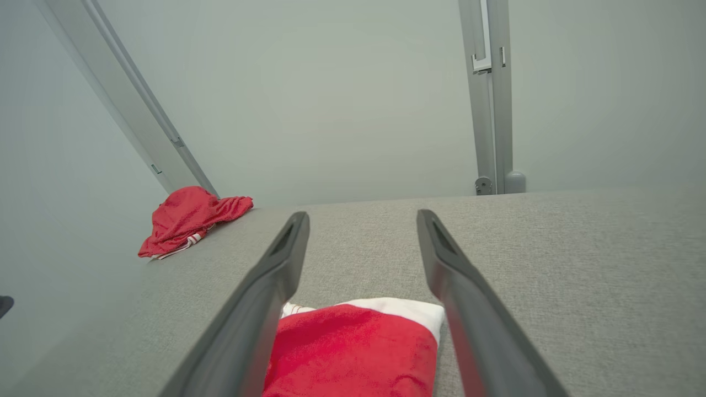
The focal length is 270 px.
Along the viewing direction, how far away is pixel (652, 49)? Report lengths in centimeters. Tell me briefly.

40.7 centimetres or so.

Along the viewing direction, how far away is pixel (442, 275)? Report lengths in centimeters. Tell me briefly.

8.4 centimetres or so.

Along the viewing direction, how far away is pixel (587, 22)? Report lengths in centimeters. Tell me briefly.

42.3 centimetres or so.

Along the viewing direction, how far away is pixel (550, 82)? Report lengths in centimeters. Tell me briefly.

48.8 centimetres or so.

